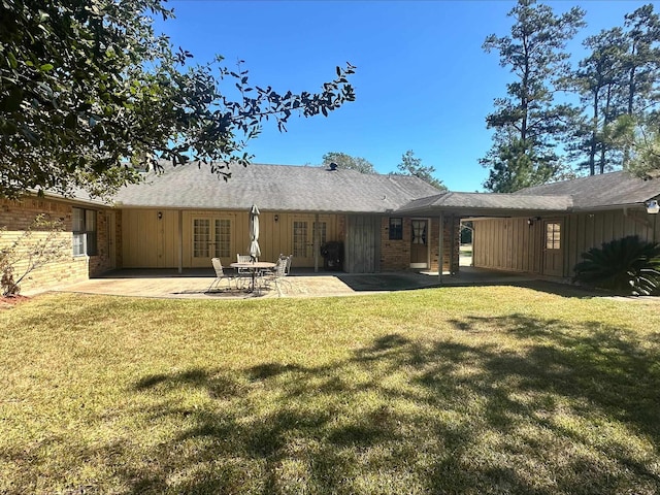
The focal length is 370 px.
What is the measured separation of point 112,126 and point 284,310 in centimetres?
566

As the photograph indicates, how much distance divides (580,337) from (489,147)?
28.2 m

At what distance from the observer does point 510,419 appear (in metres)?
3.27

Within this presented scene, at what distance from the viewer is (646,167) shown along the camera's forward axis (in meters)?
7.80

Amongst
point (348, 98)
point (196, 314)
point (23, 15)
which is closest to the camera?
point (23, 15)

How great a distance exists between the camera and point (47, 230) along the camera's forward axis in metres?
9.84

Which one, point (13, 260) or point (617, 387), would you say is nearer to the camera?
point (617, 387)

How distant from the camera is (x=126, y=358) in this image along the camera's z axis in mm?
4734

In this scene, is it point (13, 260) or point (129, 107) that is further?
point (13, 260)

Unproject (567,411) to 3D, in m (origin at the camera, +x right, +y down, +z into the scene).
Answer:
(2.22, 1.54, 3.42)

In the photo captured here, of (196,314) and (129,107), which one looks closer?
(129,107)

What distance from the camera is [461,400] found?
142 inches

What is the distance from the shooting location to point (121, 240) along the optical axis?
48.0 feet

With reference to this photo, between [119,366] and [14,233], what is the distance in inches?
266

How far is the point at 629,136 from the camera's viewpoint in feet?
26.1

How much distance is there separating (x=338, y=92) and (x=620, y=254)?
36.6ft

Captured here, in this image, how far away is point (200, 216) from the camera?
15000 millimetres

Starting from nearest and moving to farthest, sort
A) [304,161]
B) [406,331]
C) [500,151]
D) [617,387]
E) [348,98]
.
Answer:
1. [348,98]
2. [617,387]
3. [406,331]
4. [500,151]
5. [304,161]

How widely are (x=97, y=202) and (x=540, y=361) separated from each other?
11.9 metres

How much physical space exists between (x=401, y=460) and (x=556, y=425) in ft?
4.99

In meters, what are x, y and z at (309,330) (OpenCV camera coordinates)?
(-0.33, 1.38, 6.09)

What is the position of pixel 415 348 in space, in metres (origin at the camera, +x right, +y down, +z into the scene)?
(1.21, 1.42, 5.18)

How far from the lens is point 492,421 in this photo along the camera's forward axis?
10.6 feet
